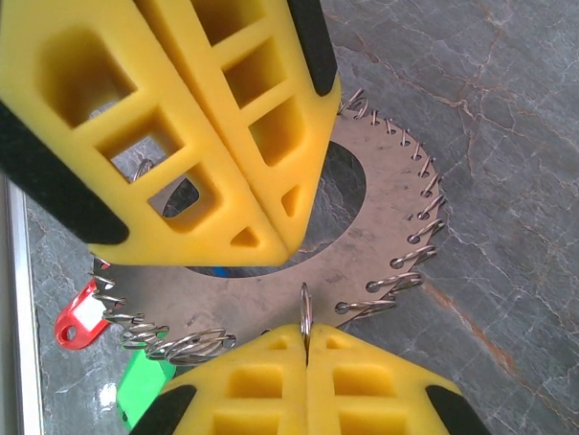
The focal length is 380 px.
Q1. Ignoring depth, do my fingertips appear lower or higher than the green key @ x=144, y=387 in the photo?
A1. higher

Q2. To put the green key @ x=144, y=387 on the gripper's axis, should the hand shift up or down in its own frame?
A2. down

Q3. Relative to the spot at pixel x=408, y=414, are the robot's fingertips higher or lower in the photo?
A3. higher

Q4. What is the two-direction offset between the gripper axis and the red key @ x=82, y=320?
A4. left 4.1 in and down 2.0 in

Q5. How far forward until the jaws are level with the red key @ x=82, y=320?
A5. 2.4 in

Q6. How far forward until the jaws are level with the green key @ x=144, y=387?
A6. 1.3 in

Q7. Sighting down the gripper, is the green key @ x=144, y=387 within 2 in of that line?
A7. no

